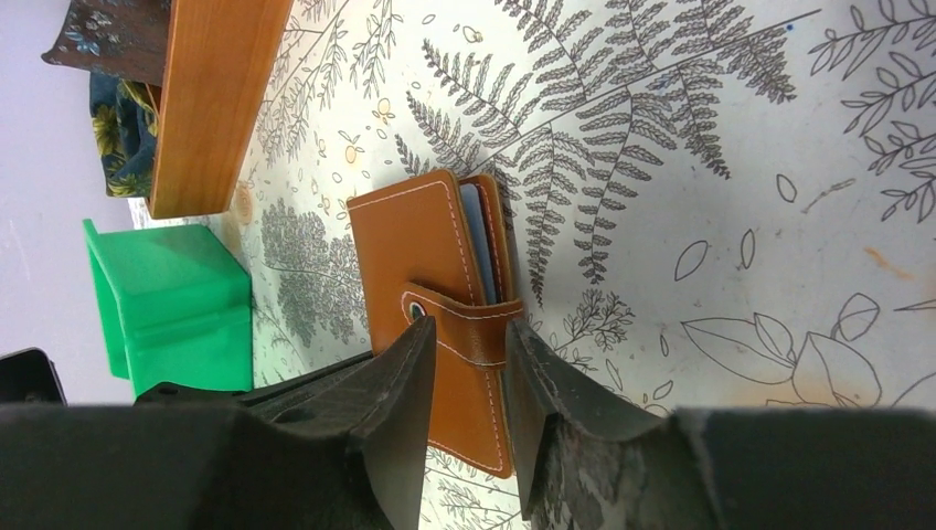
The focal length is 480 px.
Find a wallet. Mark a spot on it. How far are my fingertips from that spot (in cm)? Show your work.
Where the fingertips would meet: at (469, 329), depth ≈ 14.9 cm
Wallet: at (424, 269), depth ≈ 16.7 cm
Ahead = object depth - fingertip depth = 16.7 - 14.9 = 1.8 cm
Right of the fingertips ≈ -1.6 cm
Down from the fingertips ≈ -1.8 cm
Distance = sqrt(ahead^2 + right^2 + down^2) = sqrt(1.8^2 + (-1.6)^2 + (-1.8)^2) = 3.0 cm
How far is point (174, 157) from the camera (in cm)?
27.9
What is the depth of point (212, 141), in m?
0.284
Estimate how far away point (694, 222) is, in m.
0.116
